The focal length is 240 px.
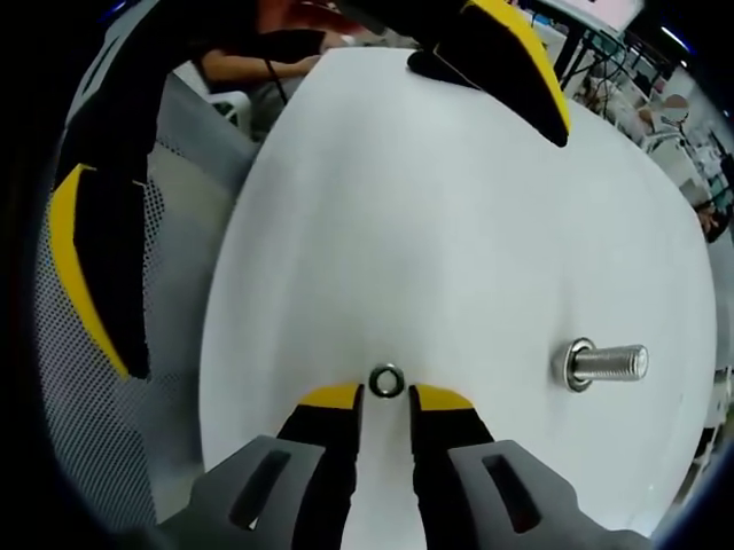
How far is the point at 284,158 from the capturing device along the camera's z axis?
6.50 inches

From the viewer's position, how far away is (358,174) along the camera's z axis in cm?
15.8

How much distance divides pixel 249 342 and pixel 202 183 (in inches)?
5.02

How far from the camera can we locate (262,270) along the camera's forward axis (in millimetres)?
141

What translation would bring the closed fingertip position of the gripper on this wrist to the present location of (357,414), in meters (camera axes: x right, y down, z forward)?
(-0.011, -0.011, -0.043)

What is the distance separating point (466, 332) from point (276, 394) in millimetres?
114

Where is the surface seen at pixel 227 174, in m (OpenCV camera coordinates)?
(-0.122, -0.087, 0.161)

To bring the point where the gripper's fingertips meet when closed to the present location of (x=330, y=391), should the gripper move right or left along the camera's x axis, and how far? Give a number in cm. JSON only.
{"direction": "left", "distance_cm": 2.3}

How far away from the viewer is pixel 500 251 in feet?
0.466

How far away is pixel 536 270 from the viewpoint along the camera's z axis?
0.454 ft

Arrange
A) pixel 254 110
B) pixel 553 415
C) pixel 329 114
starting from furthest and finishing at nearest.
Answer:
pixel 254 110
pixel 329 114
pixel 553 415

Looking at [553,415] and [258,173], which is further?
[258,173]

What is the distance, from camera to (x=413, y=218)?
0.487 feet

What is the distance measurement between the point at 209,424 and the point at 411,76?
1.212ft

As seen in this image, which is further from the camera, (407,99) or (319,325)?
(407,99)

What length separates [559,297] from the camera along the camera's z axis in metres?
0.133

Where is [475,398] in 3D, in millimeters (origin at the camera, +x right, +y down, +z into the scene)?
(57, 67, 119)

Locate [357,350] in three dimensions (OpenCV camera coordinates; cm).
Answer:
(-1.0, 3.8, 12.8)

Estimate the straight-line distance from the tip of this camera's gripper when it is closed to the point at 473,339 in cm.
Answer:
5.8

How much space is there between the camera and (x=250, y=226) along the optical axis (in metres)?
0.149

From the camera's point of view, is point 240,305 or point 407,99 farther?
point 407,99

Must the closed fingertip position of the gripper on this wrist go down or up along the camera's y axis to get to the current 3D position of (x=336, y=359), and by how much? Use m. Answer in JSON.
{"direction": "up", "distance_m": 0.019}

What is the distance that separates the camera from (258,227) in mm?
149

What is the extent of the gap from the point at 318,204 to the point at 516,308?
14.3 centimetres

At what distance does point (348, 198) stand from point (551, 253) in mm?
148

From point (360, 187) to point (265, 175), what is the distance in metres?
0.077

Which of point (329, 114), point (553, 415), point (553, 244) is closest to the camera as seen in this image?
point (553, 415)
